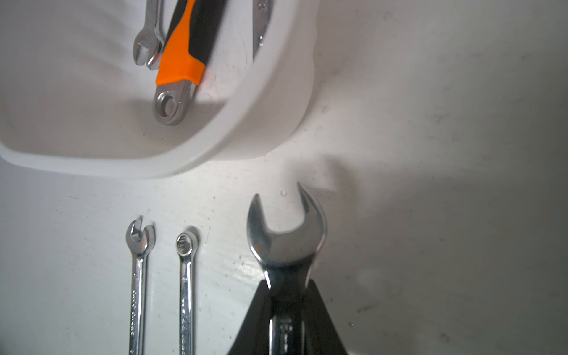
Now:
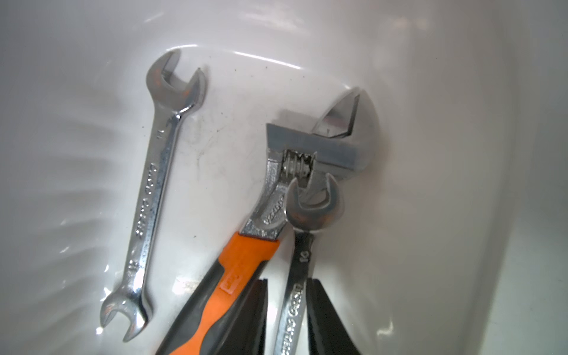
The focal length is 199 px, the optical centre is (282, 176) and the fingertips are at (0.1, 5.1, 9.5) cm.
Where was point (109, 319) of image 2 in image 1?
[139, 53]
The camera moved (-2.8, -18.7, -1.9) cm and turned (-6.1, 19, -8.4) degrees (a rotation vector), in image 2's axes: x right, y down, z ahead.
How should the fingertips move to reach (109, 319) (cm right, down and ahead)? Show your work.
Match in image 1: (139, 53)
Lens distortion: small
Corrected for the turn = (139, 53) rotated by (6.1, -19, 8.4) degrees = (11, -76)
Parallax in y = -76 - 319 = -395 px
Pixels from centre = -76 - 176 = -252 px
Depth = (focal length · move down - pixels from centre · move ahead) / parallax = (199 · (-18.7) - (-252) · (-1.9)) / (-395) = (-3721.3 - 478.8) / (-395) = -4200.1 / (-395) = 10.6 cm
Right of the camera ≈ -9.3 cm
Down from the camera ≈ 7.1 cm
Offset = (right, down, depth) - fingertips = (-9.3, 7.1, 10.6) - (0.1, 5.1, 9.5) = (-9.4, 2.0, 1.1) cm
Between the fingers? no
